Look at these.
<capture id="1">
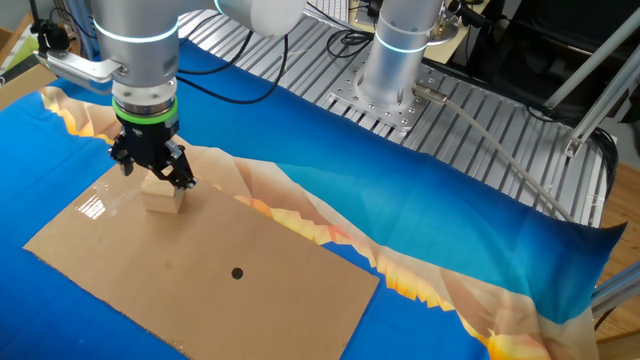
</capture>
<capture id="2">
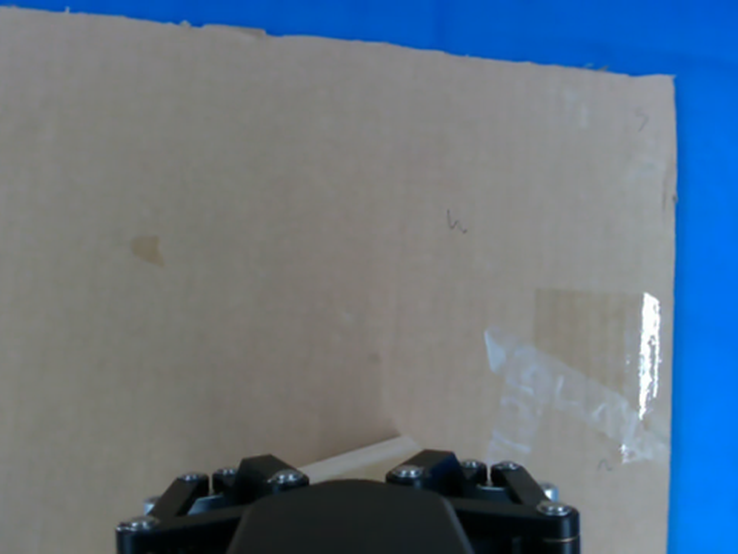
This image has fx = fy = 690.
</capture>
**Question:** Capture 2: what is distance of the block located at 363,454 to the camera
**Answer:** 29.5 cm

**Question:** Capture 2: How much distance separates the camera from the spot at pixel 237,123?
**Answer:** 31.5 cm

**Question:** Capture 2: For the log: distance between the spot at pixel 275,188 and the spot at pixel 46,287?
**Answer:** 10.7 cm

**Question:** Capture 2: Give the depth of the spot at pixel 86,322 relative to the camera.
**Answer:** 29.6 cm

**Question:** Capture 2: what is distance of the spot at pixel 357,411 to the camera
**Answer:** 30.3 cm

